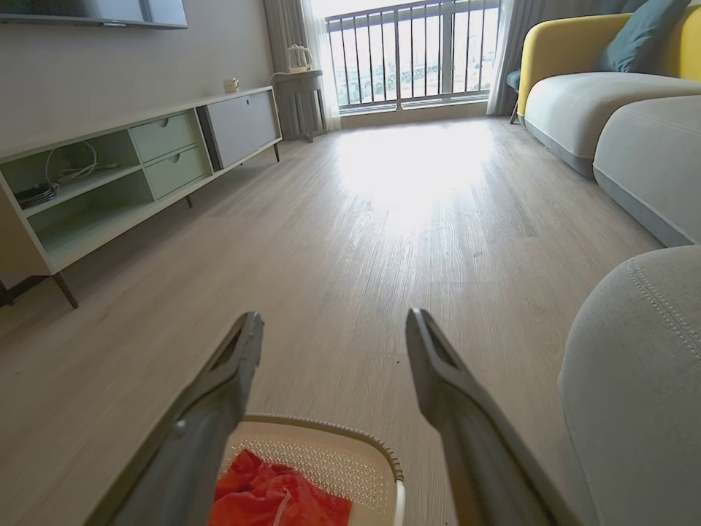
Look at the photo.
Q: What's the 3D distance the spot at (118, 324) to the spot at (393, 371), in centimetres? A rough figure will do.
A: 84 cm.
Q: Which sits further from the lens, the spot at (393, 371) or the spot at (480, 212)?
A: The spot at (480, 212).
Q: I'm trying to figure out how much farther back the spot at (286, 29) is than the spot at (439, 496). Any idea, in centimetres? A rough figure will do.
A: 247 cm.
Q: I'd like the distance from the camera to the spot at (36, 242). In centimetres, please. A rough figure will do.
A: 99 cm.
Q: For the spot at (423, 195) and the spot at (118, 324), whose distance to the camera is larger?
A: The spot at (423, 195).
Q: Distance from the spot at (423, 195) to the spot at (439, 496), in centimetres? A rough figure will do.
A: 132 cm.
